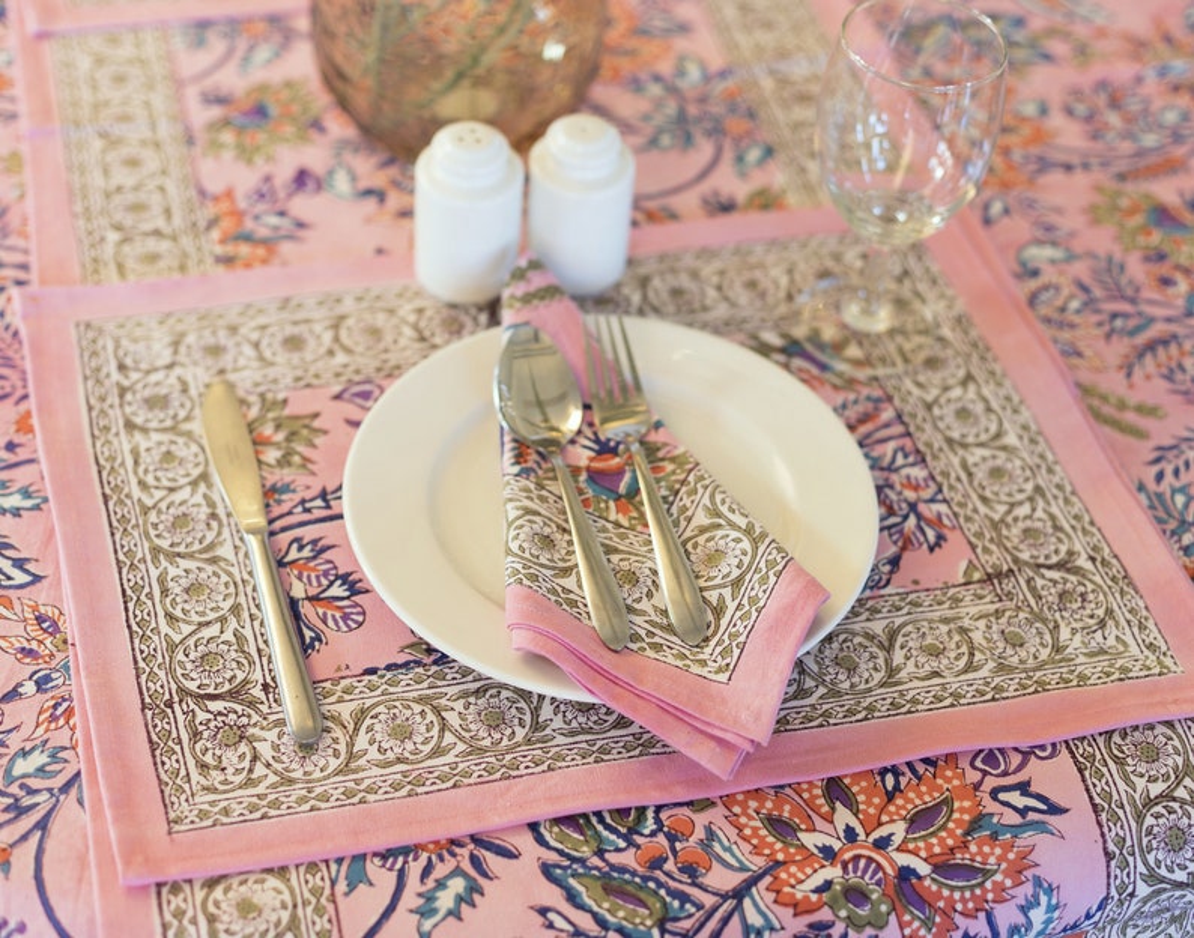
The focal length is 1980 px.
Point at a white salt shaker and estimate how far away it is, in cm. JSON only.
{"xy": [466, 212], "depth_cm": 106.0}
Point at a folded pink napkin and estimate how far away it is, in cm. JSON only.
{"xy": [715, 541], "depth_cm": 94.4}
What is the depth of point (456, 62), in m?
1.164
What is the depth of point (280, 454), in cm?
102.0
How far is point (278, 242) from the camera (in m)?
1.149
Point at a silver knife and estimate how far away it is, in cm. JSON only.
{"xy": [260, 556], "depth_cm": 95.9}
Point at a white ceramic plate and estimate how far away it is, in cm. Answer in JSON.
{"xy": [462, 486], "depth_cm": 98.7}
